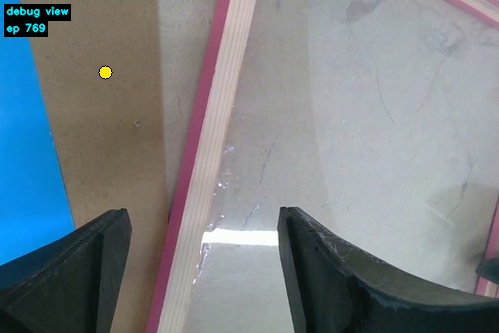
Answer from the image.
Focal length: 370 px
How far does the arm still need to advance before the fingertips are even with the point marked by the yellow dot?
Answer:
72 millimeters
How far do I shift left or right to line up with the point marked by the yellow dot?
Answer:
52 millimeters to the left
